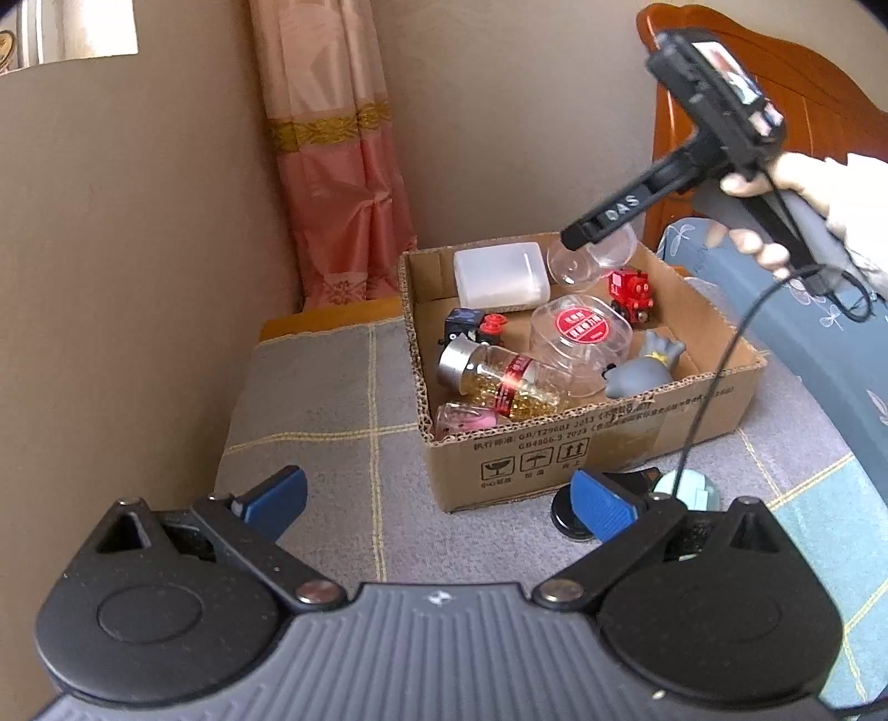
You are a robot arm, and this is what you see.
If the grey toy and the jar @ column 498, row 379 exchange spots in this image, where does the grey toy sit relative to the jar, right or left? Format: JSON -> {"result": "left"}
From this camera angle, which side of the grey toy should you avoid searching to find the jar: left or right? Format: JSON -> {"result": "right"}
